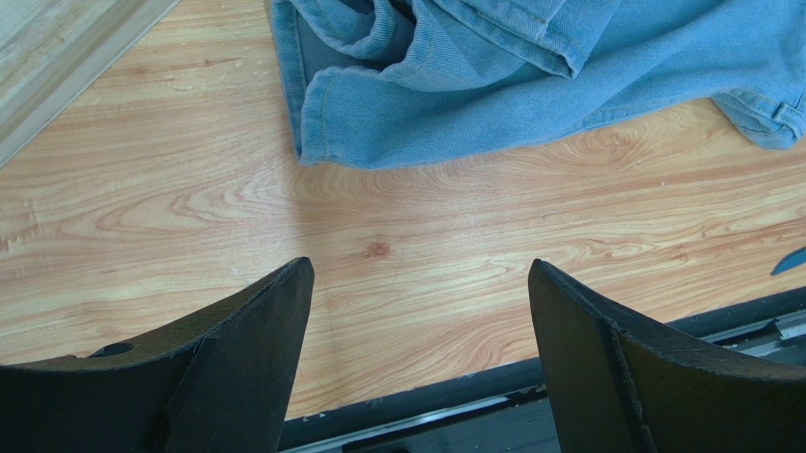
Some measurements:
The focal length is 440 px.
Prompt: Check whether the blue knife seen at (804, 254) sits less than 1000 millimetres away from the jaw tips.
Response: yes

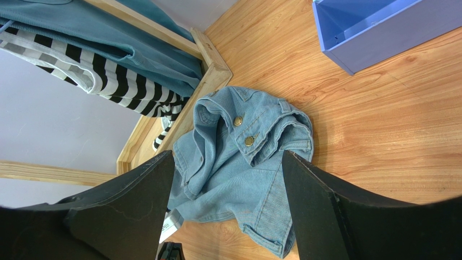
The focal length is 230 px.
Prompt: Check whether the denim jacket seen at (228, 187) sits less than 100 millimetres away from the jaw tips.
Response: no

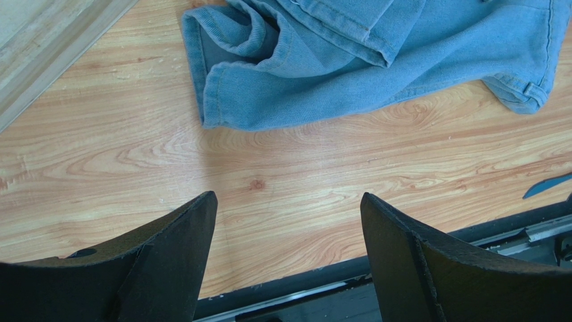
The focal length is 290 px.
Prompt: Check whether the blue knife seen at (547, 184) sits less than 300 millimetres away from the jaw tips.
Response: no

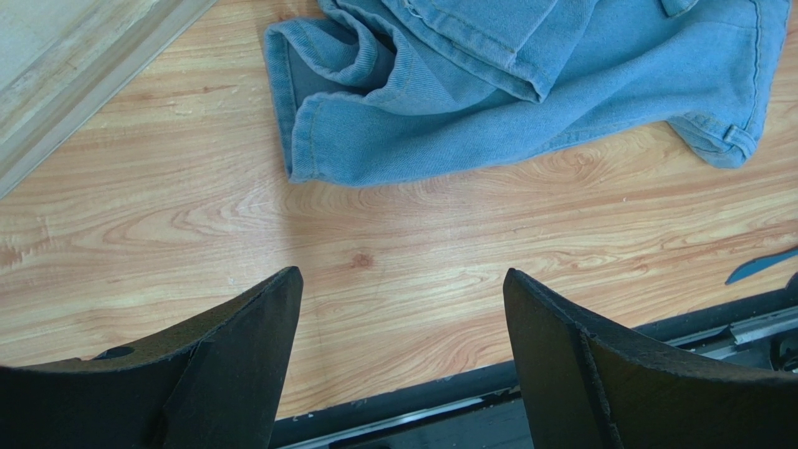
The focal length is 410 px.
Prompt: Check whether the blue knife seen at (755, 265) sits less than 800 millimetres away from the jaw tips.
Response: yes

